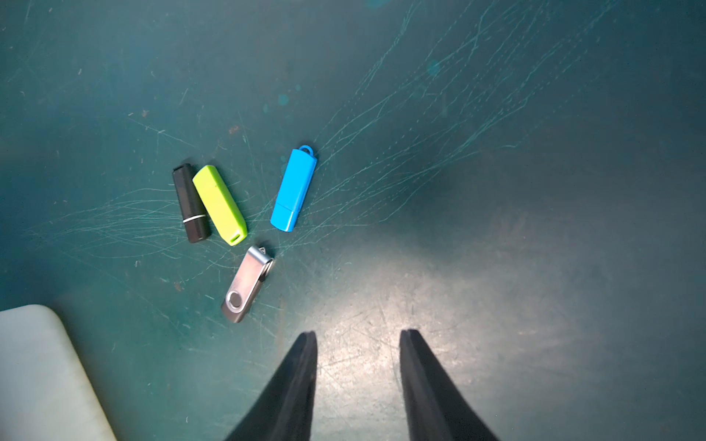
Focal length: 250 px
Physically, the green flash drive at (209,184) is about 6.0cm in length.
Side to side, the width of the green flash drive at (209,184) is about 2.2cm.
Looking through the camera, the green flash drive at (209,184) is about 18.6cm away.
Relative to the camera, the blue usb flash drive at (302,161) sits at a depth of 16.3cm.
